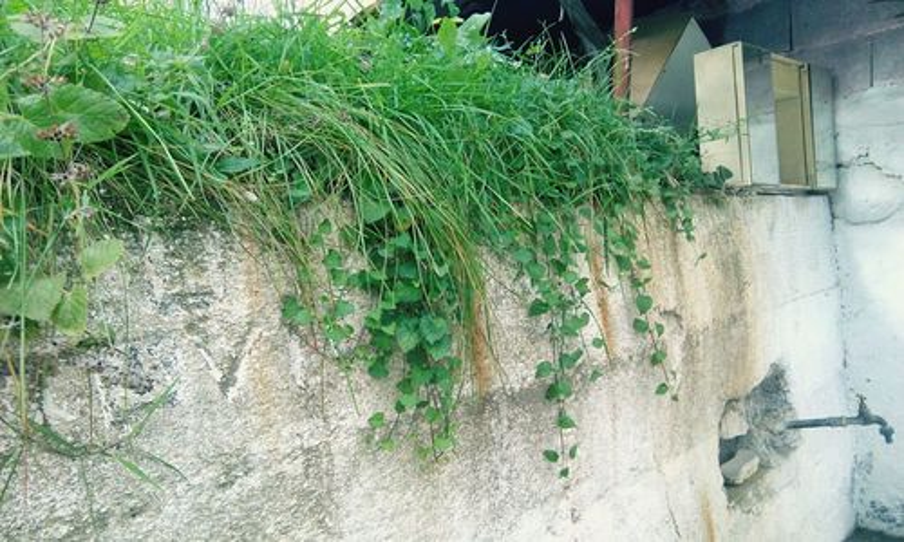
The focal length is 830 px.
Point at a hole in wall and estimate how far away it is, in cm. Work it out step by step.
Pixel: (756, 438)
Opposite edges: (736, 504), (778, 365)
Span in the image = √((778 - 736)² + (504 - 365)²) = 145 px
True span ≈ 33.3 cm
Distance = focal length · true span / span in the image = 830 · 33.3 / 145 = 190.6 cm
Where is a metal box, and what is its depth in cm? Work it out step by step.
Pixel: (765, 118)
Opposite edges: (700, 53), (834, 186)
Span in the image = √((834 - 700)² + (186 - 53)²) = 189 px
True span ≈ 43.0 cm
Distance = focal length · true span / span in the image = 830 · 43.0 / 189 = 188.8 cm
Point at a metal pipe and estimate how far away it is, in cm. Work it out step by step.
Pixel: (847, 421)
Opposite edges: (785, 423), (894, 429)
Span in the image = √((894 - 785)² + (429 - 423)²) = 109 px
True span ≈ 24.6 cm
Distance = focal length · true span / span in the image = 830 · 24.6 / 109 = 187.3 cm
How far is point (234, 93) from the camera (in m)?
1.06
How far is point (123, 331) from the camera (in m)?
0.95
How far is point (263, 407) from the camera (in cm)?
103.4
